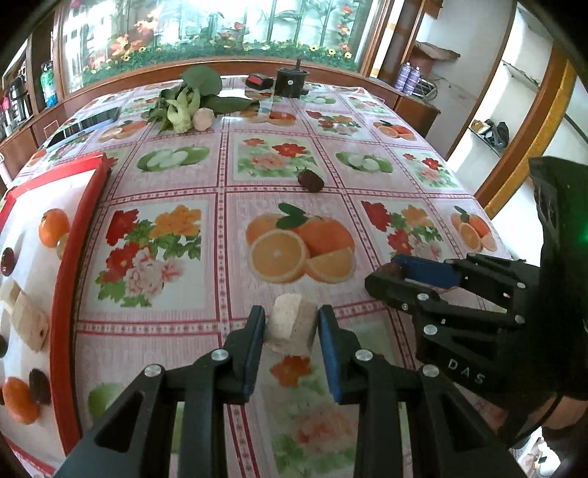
Input: The orange at (x=278, y=254) or the pale chunk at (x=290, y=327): which is more compact in the real world?
Output: The pale chunk
Input: In camera terms, the target is the pale chunk at (x=290, y=327): what left/right, up/down and forward/back move should the orange at (x=278, y=254) make to get there? Use m. Round it.
Output: 0.01 m to the right, then 0.03 m down, then 0.06 m back
